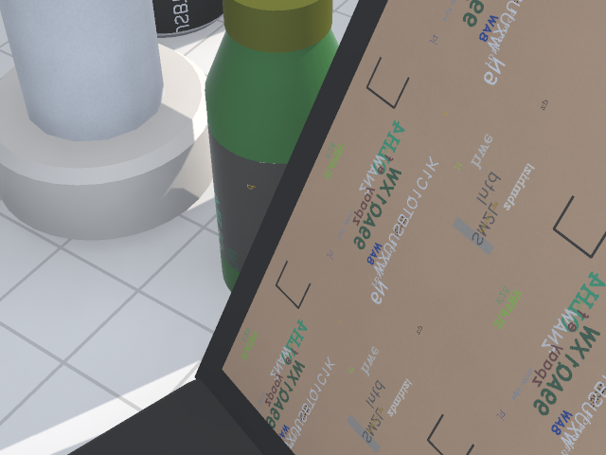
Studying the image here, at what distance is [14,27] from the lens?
1.001 feet

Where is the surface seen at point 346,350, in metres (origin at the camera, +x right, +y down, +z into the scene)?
(0.011, 0.032, 0.246)

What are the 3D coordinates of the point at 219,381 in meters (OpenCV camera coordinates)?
(-0.025, 0.046, 0.283)

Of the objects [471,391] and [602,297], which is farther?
[471,391]

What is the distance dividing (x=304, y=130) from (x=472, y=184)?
0.182 feet

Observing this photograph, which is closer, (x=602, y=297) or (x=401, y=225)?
(x=602, y=297)

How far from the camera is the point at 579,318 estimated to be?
0.653 ft

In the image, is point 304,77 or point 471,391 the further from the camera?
point 304,77

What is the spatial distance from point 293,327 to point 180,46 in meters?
0.21

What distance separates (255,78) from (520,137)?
0.272 ft

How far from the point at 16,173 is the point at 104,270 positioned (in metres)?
0.04

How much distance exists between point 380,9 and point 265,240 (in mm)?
72

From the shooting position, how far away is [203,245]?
0.34 meters

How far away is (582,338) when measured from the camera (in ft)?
0.65

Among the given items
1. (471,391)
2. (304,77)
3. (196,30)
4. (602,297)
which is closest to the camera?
(602,297)

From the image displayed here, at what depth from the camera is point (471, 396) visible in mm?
219

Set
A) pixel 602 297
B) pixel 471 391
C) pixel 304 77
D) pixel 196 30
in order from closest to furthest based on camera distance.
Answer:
pixel 602 297
pixel 471 391
pixel 304 77
pixel 196 30

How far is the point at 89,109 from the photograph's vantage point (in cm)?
32.1

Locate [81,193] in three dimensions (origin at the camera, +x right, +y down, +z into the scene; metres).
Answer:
(-0.075, -0.011, 0.324)

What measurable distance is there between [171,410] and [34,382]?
0.169ft

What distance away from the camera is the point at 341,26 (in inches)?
17.34

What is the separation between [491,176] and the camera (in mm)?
212

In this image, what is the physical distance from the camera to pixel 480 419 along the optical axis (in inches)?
8.57
